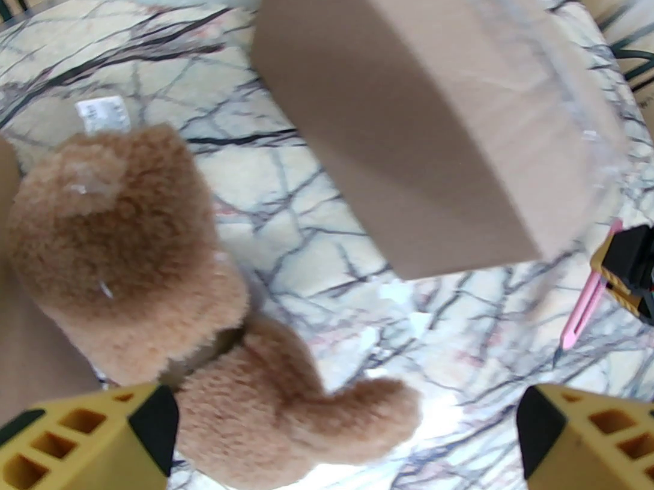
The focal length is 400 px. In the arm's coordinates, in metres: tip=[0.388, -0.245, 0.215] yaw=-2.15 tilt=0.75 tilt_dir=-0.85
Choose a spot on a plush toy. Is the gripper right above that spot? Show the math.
Plush toy: pixel (116, 248)
Going straight down, the gripper lands at: (276, 353)
Gap right in the picture: about -0.074 m
Gap up in the picture: about 0.044 m
Picture right, in the arm's axes = (cos(yaw), sin(yaw)) = (cos(-2.15), sin(-2.15)) = (-0.547, -0.837)
Picture up, in the arm's axes = (-sin(yaw), cos(yaw)) = (0.837, -0.547)
Move = gap right * picture right + gap up * picture up = -0.074 * (-0.547, -0.837) + 0.044 * (0.837, -0.547) = (0.077, 0.038) m
Goal = tip + move = (0.388, -0.245) + (0.077, 0.038) = (0.465, -0.207) m
Length of the move = sqrt(0.077^2 + 0.038^2) = 0.086 m
Lined up (within 0.02 m)? 0.086 >= 0.02, so no
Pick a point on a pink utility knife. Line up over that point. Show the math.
Pink utility knife: pixel (593, 289)
Going straight down, the gripper lands at: (276, 353)
Gap right in the picture: about 0.279 m
Gap up in the picture: about 0.027 m
Picture right, in the arm's axes = (cos(yaw), sin(yaw)) = (cos(-2.15), sin(-2.15)) = (-0.547, -0.837)
Picture up, in the arm's axes = (-sin(yaw), cos(yaw)) = (0.837, -0.547)
Move = gap right * picture right + gap up * picture up = 0.279 * (-0.547, -0.837) + 0.027 * (0.837, -0.547) = (-0.130, -0.248) m
Goal = tip + move = (0.388, -0.245) + (-0.130, -0.248) = (0.258, -0.493) m
Length of the move = sqrt((-0.130)^2 + (-0.248)^2) = 0.280 m
Lined up already (within 0.02 m)? 0.280 >= 0.02, so no
